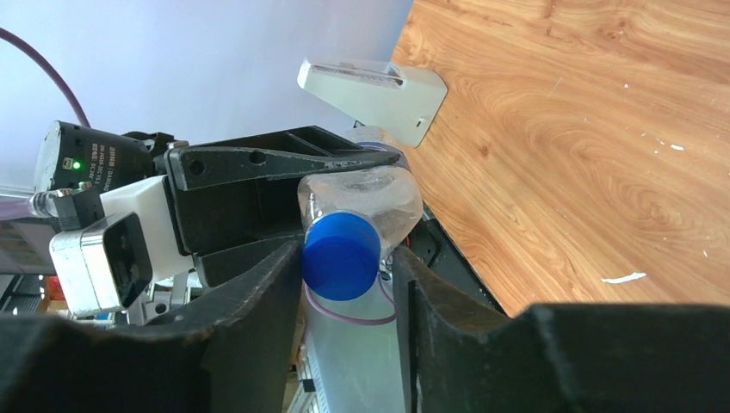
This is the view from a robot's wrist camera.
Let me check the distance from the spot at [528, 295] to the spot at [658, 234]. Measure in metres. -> 0.128 meters.
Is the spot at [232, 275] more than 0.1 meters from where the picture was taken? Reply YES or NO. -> YES.
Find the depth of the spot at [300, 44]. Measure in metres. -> 0.664 meters.
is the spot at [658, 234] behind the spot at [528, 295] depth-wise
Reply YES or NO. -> NO.
